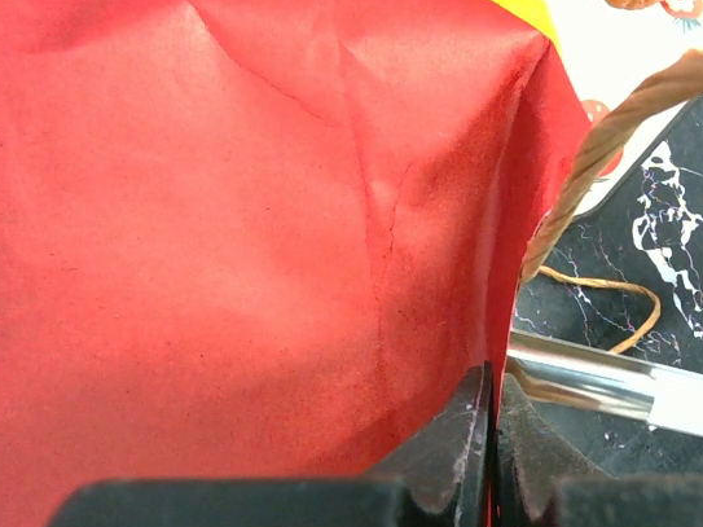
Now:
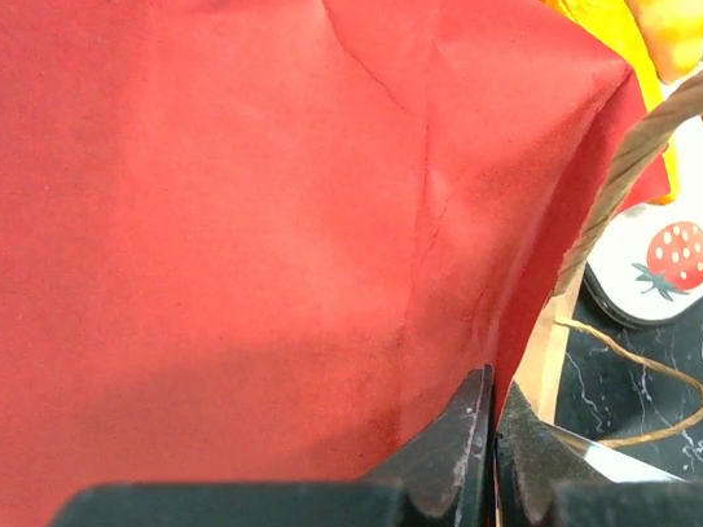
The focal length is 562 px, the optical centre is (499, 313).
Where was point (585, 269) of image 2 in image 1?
hidden
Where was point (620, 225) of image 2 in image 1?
hidden
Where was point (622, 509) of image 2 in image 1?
on the gripper
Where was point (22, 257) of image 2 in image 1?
out of view
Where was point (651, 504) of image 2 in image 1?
on the gripper
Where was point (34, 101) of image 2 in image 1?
out of view
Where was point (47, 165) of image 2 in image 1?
out of view
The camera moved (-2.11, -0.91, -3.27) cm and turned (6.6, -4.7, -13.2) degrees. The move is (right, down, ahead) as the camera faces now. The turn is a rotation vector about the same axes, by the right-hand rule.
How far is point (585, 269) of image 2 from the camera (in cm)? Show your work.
In image 1: hidden, so can't triangulate
Depth ≈ 33.3 cm
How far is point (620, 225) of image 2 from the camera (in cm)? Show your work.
In image 1: hidden, so can't triangulate
Depth ≈ 35.4 cm
